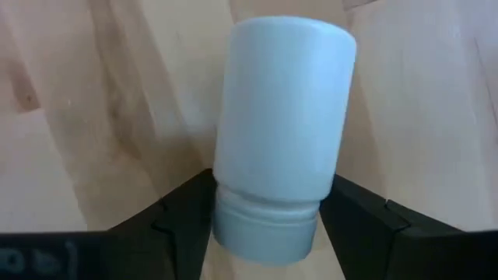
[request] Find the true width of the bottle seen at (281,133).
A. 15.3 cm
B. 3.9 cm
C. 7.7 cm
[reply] B
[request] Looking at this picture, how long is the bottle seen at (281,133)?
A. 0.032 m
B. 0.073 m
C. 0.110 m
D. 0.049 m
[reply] B
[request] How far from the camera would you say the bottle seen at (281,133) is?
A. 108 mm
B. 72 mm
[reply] B
